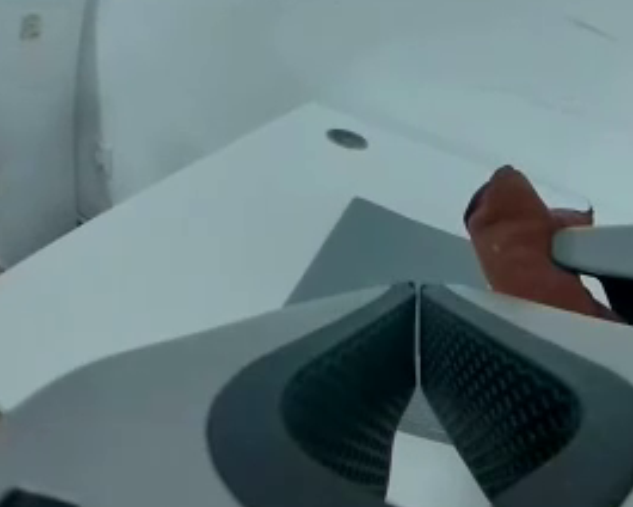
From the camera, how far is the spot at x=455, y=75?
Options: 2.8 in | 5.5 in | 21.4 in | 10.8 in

21.4 in

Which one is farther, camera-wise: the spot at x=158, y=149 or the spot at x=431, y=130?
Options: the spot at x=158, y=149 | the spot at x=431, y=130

the spot at x=158, y=149

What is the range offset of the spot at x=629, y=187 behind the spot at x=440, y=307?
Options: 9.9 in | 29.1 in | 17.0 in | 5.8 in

17.0 in

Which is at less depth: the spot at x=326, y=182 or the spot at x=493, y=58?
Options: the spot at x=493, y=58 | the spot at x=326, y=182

the spot at x=326, y=182

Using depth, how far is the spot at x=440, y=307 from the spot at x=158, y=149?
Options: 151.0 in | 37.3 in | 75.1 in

37.3 in

